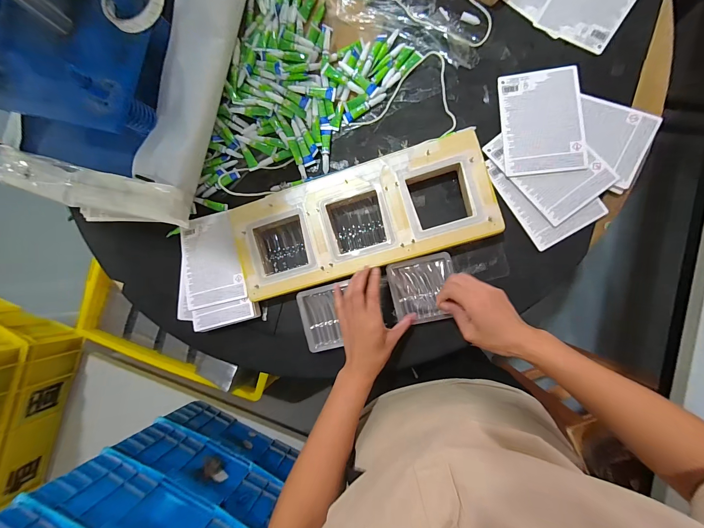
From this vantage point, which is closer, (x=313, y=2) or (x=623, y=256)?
(x=313, y=2)

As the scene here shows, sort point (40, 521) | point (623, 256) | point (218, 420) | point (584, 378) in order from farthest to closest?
point (623, 256), point (218, 420), point (40, 521), point (584, 378)

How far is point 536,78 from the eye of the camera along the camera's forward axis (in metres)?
0.483

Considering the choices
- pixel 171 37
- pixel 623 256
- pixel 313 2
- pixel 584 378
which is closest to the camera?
pixel 584 378

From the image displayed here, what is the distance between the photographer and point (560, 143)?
465 millimetres

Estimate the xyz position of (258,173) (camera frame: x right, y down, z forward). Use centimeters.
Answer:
(-17.5, -16.9, 56.3)

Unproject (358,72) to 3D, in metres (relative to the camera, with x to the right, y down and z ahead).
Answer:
(0.010, -0.329, 0.517)

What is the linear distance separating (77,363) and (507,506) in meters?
1.061

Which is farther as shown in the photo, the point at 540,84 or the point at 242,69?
the point at 242,69

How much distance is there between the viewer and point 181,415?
26.72 inches

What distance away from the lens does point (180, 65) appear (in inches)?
19.42

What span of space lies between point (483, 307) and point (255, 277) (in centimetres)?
35.9

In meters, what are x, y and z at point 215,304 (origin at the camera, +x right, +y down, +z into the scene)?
(-0.242, 0.071, 0.535)

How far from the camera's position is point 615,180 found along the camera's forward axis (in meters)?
0.451

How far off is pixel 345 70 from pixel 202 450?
77.2 cm

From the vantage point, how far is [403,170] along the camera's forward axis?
48.0 centimetres

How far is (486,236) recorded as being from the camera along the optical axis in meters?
0.460

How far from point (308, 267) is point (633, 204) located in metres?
1.251

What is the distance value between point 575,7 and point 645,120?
0.210m

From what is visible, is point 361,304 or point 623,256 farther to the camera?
point 623,256

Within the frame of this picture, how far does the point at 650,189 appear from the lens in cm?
105.0

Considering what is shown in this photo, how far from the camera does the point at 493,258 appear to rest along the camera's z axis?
489mm

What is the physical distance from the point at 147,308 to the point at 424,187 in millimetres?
587
